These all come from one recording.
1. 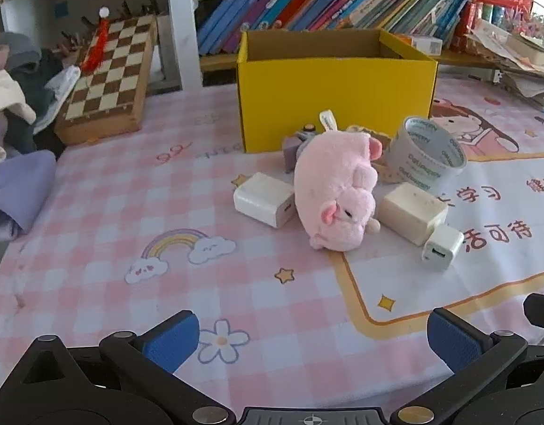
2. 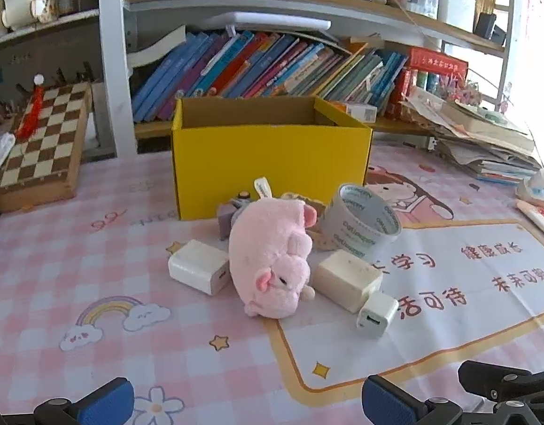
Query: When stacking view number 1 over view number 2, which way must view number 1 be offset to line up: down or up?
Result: Down
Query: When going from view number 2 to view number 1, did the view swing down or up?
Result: Down
